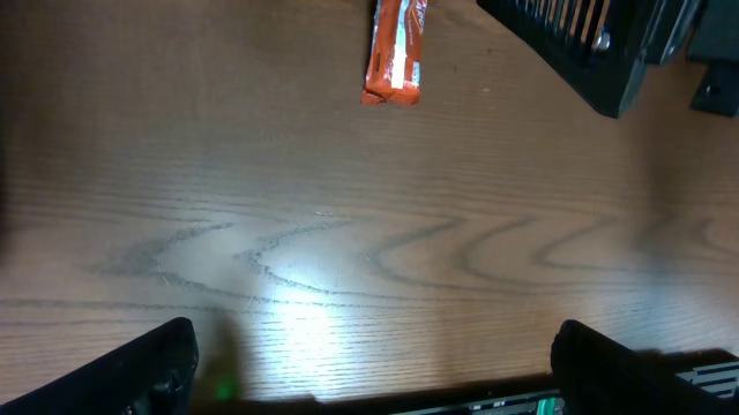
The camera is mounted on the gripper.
1. How far are the gripper fingertips from the orange packet at (394, 69)?
Around 25.9 cm, I'd say.
